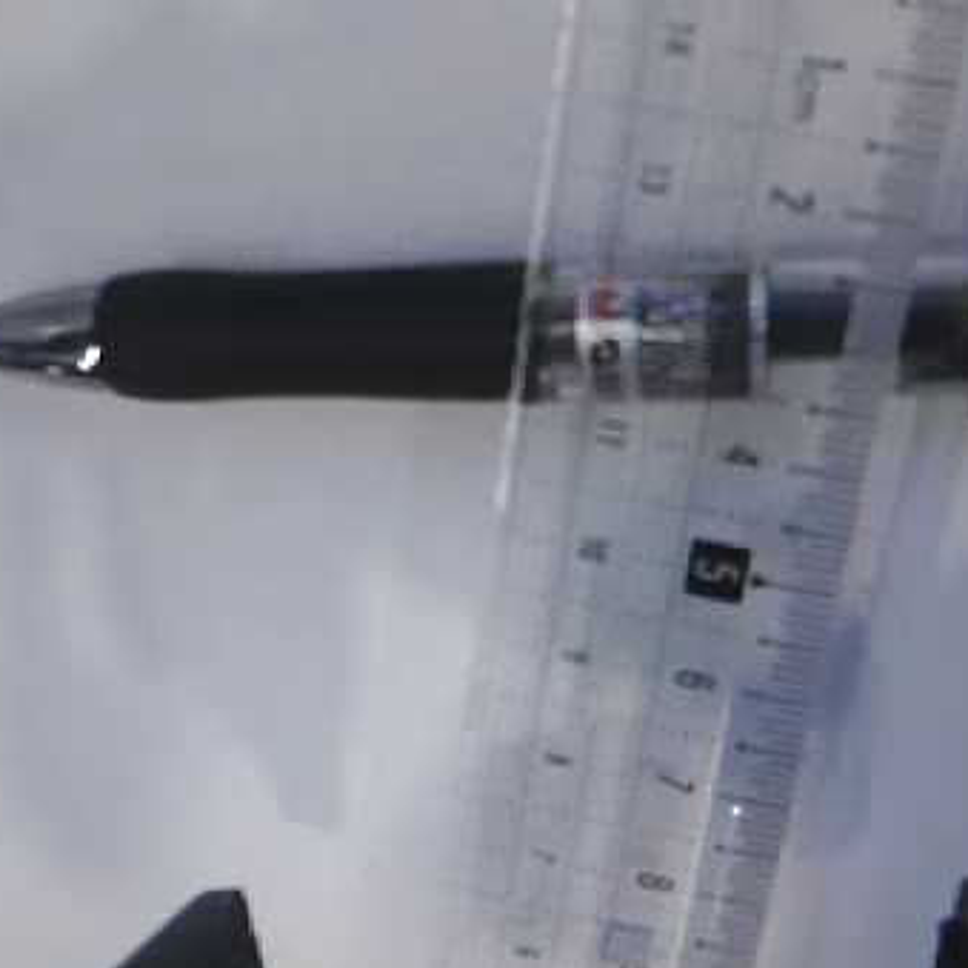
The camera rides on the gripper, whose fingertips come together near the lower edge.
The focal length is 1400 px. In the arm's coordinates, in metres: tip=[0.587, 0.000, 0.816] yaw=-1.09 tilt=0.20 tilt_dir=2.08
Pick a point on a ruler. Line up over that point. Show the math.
Ruler: at (683, 541)
Where the gripper would land: (614, 837)
Error right in the picture: about 0.005 m
Error up in the picture: about 0.030 m
Picture right, in the arm's axes = (cos(yaw), sin(yaw)) = (cos(-1.09), sin(-1.09)) = (0.462, -0.887)
Picture up, in the arm's axes = (-sin(yaw), cos(yaw)) = (0.887, 0.462)
Move = error right * picture right + error up * picture up = 0.005 * (0.462, -0.887) + 0.030 * (0.887, 0.462) = (0.029, 0.009) m
New position = tip + move = (0.587, 0.000) + (0.029, 0.009) = (0.616, 0.009) m
Length of the move = sqrt(0.029^2 + 0.009^2) = 0.030 m
Lined up to begin with (within 0.02 m)? 0.030 >= 0.02, so no
